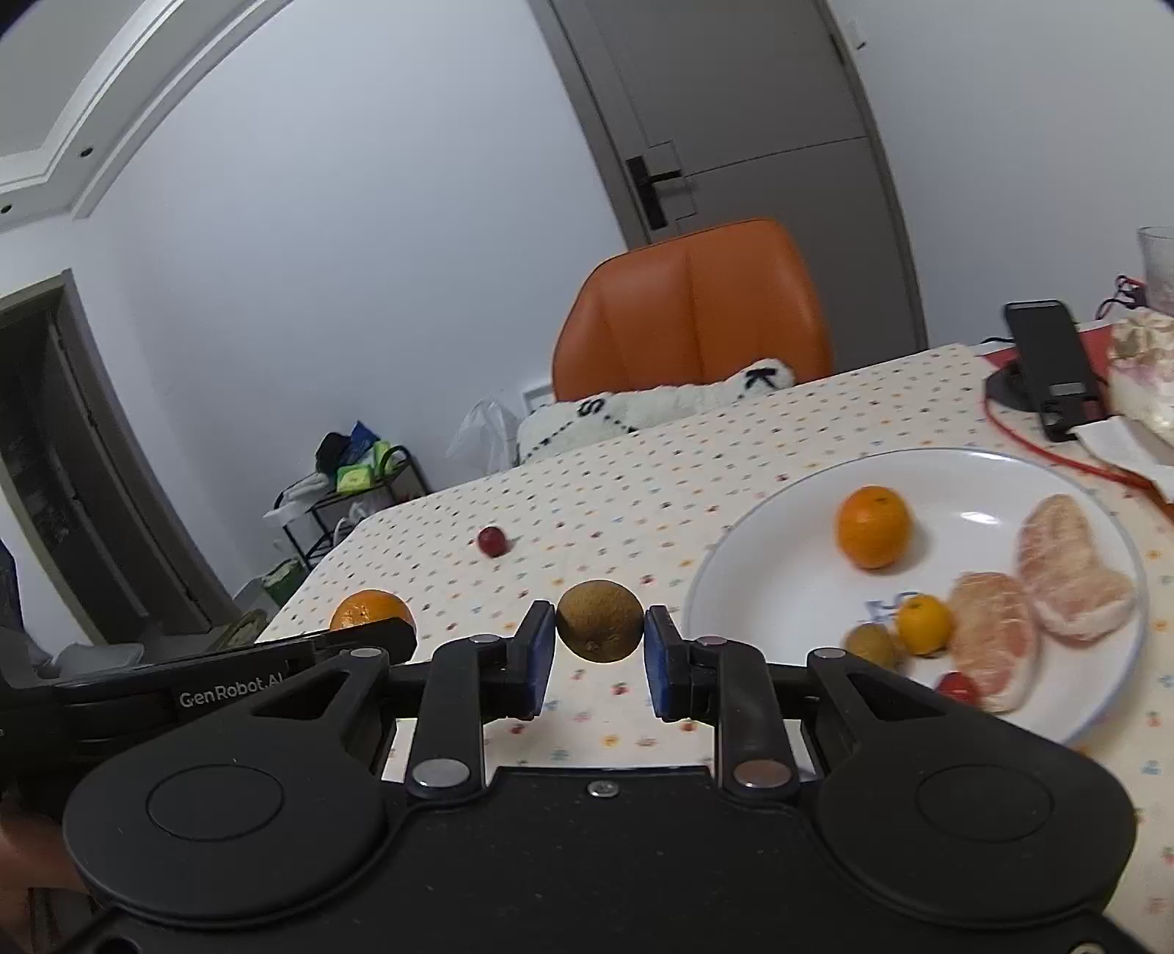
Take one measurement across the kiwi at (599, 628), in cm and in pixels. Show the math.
Actual size ≈ 2.1 cm
Opposite edges: (599, 580), (599, 662)
Size in pixels = 662 − 580 = 82 px
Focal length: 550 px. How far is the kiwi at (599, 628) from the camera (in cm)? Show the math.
Depth = focal length × actual size ÷ size in pixels = 550 × 2.1 ÷ 82 = 14.1 cm
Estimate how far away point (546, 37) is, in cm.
124.3
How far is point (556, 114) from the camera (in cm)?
138.0
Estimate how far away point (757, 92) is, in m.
1.272
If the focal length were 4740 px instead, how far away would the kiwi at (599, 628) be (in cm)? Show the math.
Depth = focal length × actual size ÷ size in pixels = 4740 × 2.1 ÷ 82 = 121.4 cm
